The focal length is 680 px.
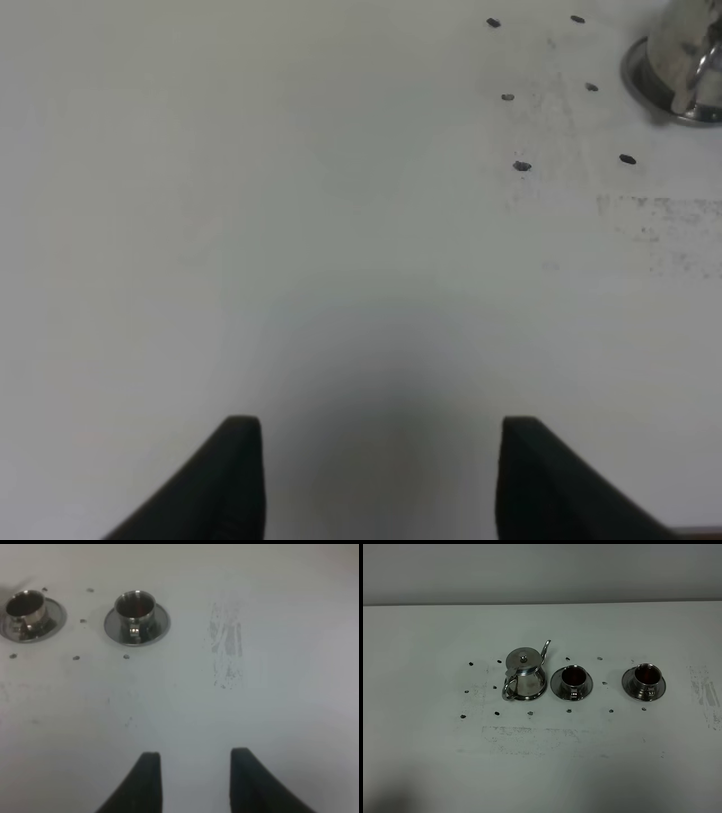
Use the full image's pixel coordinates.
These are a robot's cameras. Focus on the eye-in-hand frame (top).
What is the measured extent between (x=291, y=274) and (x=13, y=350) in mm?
150

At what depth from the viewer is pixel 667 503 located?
0.335 metres

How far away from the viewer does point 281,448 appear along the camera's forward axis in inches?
13.36

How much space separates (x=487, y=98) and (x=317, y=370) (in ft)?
0.811

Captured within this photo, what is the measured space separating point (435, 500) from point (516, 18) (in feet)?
1.290

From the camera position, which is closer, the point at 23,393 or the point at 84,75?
the point at 23,393

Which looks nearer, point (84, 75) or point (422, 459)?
point (422, 459)

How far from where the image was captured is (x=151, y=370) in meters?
0.358

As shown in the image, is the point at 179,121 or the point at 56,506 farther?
the point at 179,121

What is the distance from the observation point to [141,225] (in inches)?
16.18

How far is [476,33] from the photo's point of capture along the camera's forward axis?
0.537 meters

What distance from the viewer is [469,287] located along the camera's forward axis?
399 millimetres

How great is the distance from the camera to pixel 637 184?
0.451m

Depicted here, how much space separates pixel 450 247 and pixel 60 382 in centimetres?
22.7

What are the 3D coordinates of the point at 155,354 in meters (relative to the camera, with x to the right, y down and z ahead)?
(-0.112, 0.043, 0.363)

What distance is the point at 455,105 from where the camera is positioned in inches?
19.15

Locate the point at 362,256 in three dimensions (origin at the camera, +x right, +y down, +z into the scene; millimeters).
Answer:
(-3, -9, 407)
